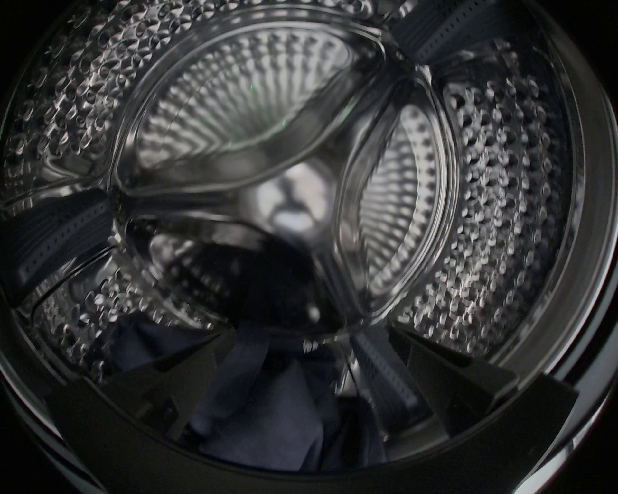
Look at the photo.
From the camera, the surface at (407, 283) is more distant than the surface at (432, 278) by 3.6 centimetres.
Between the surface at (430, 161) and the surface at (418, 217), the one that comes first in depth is the surface at (430, 161).
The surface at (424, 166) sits 21.4 centimetres from the camera.
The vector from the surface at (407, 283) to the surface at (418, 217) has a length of 11.5 centimetres.
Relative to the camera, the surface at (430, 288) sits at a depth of 21.8 centimetres.
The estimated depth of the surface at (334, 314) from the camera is 25.4 centimetres.
